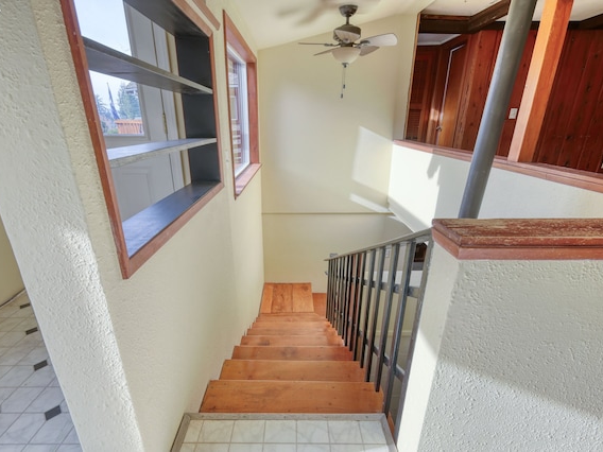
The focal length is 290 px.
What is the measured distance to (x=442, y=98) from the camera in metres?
5.22

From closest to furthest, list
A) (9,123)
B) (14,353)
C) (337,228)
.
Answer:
(9,123) < (14,353) < (337,228)

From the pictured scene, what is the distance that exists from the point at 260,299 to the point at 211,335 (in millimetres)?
2749

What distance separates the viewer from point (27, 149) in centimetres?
61

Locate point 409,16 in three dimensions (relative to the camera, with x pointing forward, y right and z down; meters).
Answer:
(3.76, 1.36, -2.66)

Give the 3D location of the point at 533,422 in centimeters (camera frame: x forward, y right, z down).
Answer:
(89, 68, 58)

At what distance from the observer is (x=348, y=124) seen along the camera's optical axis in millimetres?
4190

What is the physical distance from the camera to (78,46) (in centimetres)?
62

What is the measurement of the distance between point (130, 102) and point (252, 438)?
219 cm

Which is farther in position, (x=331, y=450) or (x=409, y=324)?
(x=409, y=324)

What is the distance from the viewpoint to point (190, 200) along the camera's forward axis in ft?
4.58

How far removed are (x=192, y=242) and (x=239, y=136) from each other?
2543 mm

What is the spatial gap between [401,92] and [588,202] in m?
3.20

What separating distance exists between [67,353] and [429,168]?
119 inches

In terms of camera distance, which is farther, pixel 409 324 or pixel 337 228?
pixel 337 228

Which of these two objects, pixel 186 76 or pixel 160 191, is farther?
pixel 160 191

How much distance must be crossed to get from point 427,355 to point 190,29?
169 cm

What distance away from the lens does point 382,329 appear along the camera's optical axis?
1.41 meters

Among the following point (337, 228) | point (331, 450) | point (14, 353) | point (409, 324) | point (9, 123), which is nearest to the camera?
point (9, 123)

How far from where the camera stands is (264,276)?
5.05m

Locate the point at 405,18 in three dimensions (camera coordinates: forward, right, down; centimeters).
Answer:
(378, 131, -264)

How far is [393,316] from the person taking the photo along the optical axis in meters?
4.16

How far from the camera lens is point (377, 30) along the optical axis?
384cm
